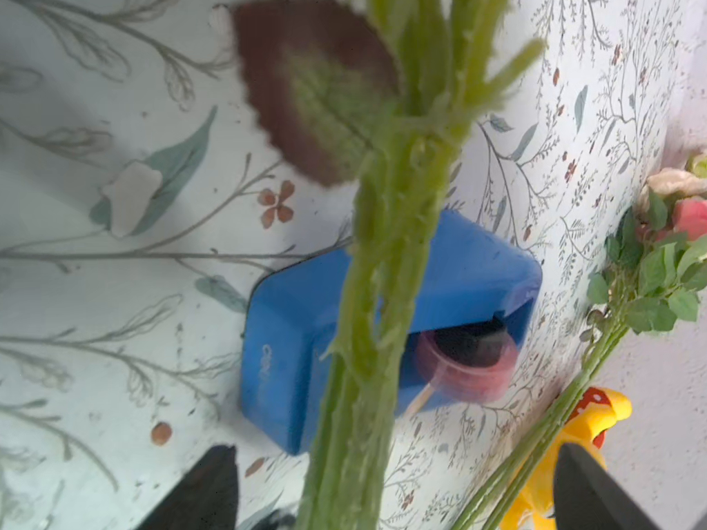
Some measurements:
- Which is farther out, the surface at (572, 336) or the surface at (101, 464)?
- The surface at (572, 336).
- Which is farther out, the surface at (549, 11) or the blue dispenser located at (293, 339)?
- The surface at (549, 11).
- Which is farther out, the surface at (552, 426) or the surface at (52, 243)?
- The surface at (552, 426).
